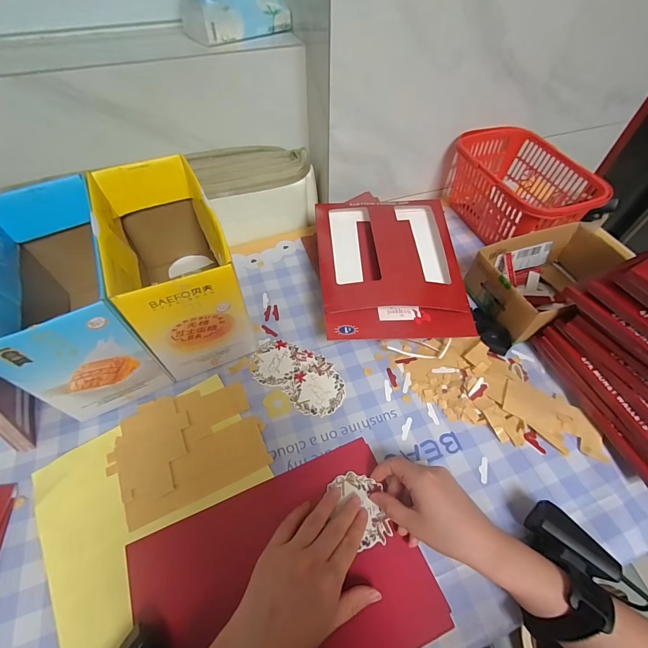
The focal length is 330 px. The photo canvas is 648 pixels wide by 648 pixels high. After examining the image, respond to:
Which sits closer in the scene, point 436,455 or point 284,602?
point 284,602

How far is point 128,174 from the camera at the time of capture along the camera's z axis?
425 millimetres

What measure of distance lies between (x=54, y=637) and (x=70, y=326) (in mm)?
266

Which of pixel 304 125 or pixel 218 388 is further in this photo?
pixel 304 125

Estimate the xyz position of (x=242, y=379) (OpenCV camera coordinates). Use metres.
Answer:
(-0.103, 0.072, 0.419)

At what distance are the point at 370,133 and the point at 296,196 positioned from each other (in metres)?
0.144

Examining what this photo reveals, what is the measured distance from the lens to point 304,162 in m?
0.520

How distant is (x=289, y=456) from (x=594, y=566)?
0.290m

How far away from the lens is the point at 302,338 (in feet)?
1.501

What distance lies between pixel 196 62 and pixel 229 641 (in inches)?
24.88

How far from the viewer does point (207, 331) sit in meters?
0.372

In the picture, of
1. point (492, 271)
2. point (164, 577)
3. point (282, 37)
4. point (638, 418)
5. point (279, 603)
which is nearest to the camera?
point (279, 603)

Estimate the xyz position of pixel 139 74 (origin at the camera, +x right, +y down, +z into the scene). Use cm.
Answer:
(-23.6, -31.9, 44.7)

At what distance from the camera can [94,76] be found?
17.12 inches

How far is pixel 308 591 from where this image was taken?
25.4 cm

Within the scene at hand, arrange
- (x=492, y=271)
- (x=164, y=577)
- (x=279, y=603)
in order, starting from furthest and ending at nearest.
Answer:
(x=492, y=271), (x=164, y=577), (x=279, y=603)

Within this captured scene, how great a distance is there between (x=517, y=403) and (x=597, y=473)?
0.102m

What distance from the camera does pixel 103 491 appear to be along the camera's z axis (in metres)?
0.336

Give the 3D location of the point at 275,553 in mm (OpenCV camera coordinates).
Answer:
(-42, 199, 277)

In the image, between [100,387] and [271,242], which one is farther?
[271,242]

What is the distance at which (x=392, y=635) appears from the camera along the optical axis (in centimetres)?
27.0

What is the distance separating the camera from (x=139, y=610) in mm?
284

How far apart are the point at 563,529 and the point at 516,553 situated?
0.065 metres
